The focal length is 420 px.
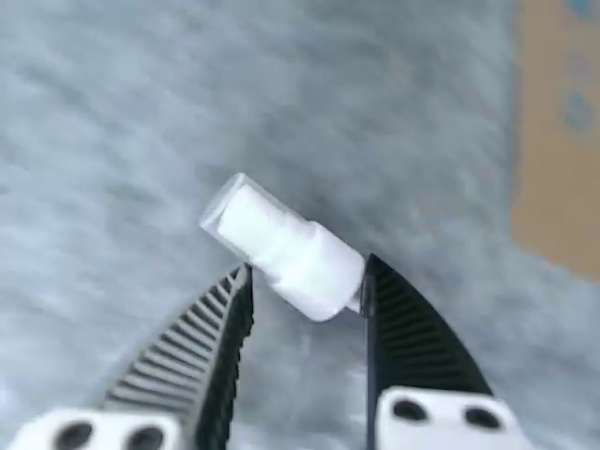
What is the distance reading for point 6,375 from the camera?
0.438 ft

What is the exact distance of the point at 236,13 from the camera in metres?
0.113

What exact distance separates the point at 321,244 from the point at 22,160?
0.088 meters

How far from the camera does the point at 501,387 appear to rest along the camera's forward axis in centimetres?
14.4

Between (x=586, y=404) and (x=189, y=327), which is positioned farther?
(x=586, y=404)

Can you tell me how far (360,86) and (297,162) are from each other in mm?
27

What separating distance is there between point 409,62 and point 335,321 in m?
0.079

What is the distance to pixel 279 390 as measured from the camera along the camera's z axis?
5.41 inches

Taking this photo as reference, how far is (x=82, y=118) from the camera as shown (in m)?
0.118

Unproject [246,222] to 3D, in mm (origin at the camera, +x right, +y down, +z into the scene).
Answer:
(-14, -2, 111)

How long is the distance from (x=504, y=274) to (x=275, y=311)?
0.244 ft

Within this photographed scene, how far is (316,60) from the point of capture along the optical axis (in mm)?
117

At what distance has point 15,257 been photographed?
126 mm

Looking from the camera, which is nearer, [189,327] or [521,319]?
[189,327]

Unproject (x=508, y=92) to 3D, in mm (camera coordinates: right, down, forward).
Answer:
(59, -38, 119)

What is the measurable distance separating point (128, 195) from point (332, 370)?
0.083 m

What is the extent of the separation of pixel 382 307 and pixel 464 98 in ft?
0.207

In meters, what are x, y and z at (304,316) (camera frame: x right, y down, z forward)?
(0.002, 0.027, 0.132)

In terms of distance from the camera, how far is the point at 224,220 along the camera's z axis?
111mm

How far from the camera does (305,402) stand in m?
0.139
